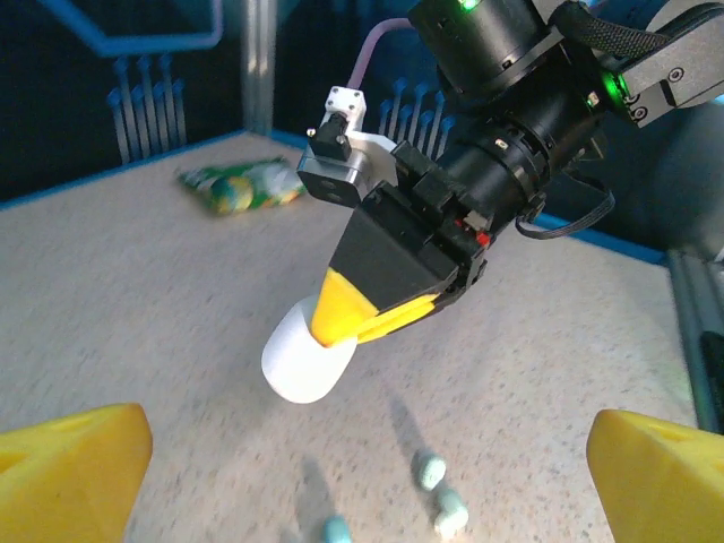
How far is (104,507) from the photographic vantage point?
0.077 m

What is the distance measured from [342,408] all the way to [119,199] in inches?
15.75

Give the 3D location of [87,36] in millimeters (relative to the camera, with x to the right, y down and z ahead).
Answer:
(-338, -288, 536)

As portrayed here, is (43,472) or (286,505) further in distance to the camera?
(286,505)

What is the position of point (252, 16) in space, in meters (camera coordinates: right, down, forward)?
(-0.185, -0.432, 0.740)

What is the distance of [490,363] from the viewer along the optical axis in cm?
38.5

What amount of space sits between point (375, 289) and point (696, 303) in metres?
0.489

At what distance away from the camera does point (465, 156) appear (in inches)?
9.33

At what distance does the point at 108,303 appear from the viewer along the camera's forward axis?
0.383m

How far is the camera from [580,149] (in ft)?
0.824

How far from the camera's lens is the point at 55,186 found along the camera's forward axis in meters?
0.564

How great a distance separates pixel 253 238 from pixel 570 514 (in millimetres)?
394

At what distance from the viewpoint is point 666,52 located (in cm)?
19.8

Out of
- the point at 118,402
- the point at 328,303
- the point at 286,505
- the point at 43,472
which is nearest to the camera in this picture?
the point at 43,472

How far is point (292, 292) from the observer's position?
43.1 centimetres

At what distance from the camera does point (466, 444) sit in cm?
31.3

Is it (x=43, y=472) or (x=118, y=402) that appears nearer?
(x=43, y=472)

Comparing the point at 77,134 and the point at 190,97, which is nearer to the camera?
the point at 77,134

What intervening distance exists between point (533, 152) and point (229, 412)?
0.848ft

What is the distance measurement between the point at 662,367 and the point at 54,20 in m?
0.744

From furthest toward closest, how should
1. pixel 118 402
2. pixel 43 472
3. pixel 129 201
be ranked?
1. pixel 129 201
2. pixel 118 402
3. pixel 43 472

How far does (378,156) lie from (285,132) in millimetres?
644

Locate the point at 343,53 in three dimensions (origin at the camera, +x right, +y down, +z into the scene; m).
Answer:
(-0.031, -0.361, 0.729)
